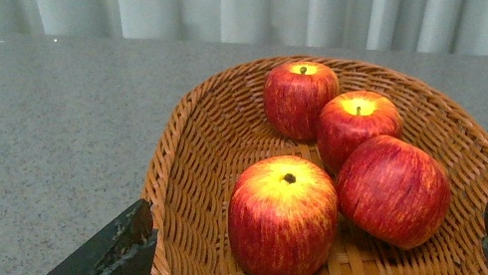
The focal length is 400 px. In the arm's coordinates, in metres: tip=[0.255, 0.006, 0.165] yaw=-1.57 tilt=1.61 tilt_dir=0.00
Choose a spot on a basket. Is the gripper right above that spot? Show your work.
Basket: pixel (196, 173)
Going straight down, the gripper lands: below the picture
Offset right in the picture ≈ -0.064 m
Offset up in the picture ≈ 0.162 m
Picture right, in the arm's axes = (cos(yaw), sin(yaw)) = (cos(-1.57), sin(-1.57)) = (0.001, -1.000)
Picture up, in the arm's axes = (-sin(yaw), cos(yaw)) = (1.000, 0.001)
Move = offset right * picture right + offset up * picture up = -0.064 * (0.001, -1.000) + 0.162 * (1.000, 0.001) = (0.162, 0.064) m
Target = tip + move = (0.255, 0.006) + (0.162, 0.064) = (0.417, 0.070) m
Distance to move = sqrt(0.162^2 + 0.064^2) = 0.174 m
Lined up (within 0.02 m)? 0.174 >= 0.02, so no
